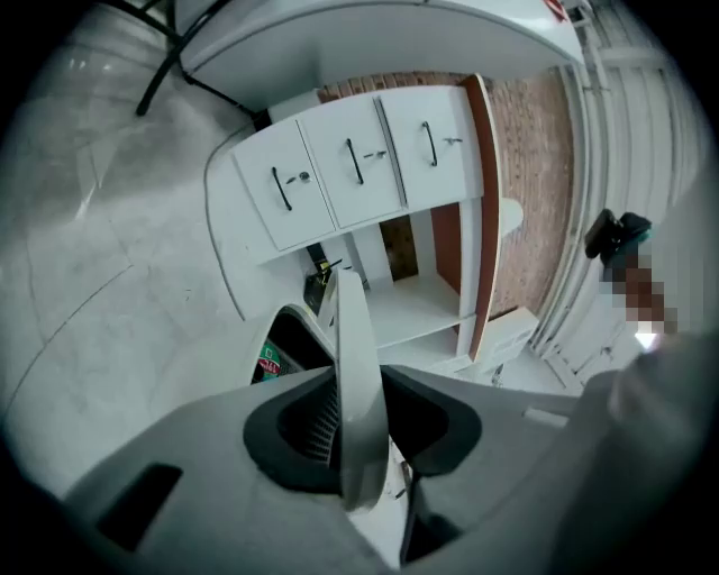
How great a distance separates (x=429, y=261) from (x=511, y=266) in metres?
1.033

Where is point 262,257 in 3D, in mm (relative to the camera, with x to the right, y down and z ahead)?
(-292, -74, 461)

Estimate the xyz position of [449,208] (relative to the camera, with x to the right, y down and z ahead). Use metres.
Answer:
(0.370, -0.307, 0.619)

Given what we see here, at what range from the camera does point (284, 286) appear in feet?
1.976

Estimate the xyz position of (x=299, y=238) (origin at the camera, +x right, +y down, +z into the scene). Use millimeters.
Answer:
(-167, -121, 443)

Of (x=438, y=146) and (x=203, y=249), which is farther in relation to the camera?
(x=438, y=146)

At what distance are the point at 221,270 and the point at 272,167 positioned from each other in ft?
0.885

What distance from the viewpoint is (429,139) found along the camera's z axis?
12.35 inches

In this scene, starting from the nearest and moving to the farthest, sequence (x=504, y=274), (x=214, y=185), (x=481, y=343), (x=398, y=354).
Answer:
(x=214, y=185), (x=481, y=343), (x=398, y=354), (x=504, y=274)

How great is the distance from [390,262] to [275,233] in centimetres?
82.6

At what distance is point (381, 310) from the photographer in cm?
90.4

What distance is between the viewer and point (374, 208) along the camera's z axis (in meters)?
0.419

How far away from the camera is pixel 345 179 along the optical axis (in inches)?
14.68

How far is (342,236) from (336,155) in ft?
2.002

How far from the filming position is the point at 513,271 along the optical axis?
1300 mm

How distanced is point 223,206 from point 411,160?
50.2 centimetres

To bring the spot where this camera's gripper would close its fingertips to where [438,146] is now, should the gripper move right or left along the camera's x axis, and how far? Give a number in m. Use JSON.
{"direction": "right", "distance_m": 0.186}

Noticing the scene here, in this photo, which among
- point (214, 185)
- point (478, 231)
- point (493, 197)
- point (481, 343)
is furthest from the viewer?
point (481, 343)

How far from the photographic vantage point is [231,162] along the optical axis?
0.313 m

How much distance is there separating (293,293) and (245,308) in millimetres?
286

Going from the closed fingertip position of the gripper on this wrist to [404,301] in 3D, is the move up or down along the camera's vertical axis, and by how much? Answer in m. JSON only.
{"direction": "down", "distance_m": 0.051}

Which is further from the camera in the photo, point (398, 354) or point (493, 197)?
point (398, 354)

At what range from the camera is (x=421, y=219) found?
2.780ft

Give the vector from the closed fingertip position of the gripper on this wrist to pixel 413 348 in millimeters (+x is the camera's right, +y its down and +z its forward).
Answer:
(316, 348, 848)

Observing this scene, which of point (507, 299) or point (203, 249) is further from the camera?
point (507, 299)

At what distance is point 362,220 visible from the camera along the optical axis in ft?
1.425

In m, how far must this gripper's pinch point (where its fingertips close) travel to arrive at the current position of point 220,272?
0.397
